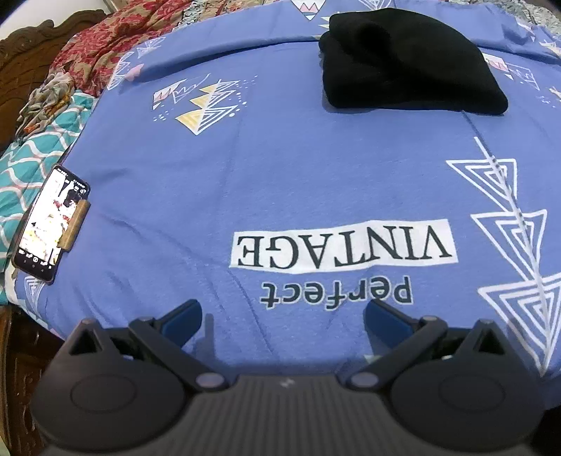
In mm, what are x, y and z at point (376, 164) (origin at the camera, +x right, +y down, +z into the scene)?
(75, -66, 206)

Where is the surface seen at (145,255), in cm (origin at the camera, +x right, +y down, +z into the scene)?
(-12.5, 1.1, 20.6)

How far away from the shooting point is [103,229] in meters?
0.25

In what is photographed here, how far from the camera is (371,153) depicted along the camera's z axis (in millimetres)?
213

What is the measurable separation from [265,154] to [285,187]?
0.158ft

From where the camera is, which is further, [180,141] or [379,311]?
[180,141]

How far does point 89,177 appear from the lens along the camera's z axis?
0.31 m

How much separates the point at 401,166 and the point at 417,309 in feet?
0.39

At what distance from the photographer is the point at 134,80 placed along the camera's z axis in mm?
466

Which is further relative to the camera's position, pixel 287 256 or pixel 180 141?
pixel 180 141

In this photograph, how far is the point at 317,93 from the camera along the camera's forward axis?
0.899 feet

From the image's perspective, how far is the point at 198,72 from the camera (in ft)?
1.30

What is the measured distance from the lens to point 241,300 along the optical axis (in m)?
0.17

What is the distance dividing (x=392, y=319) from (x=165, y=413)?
100mm

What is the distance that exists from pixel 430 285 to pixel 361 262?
5.0 centimetres

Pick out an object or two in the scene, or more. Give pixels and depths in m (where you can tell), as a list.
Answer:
- blue printed bedsheet (280,175): 0.221 m
- phone (52,220)

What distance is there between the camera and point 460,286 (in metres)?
0.14

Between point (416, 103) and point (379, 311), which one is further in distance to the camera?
point (416, 103)
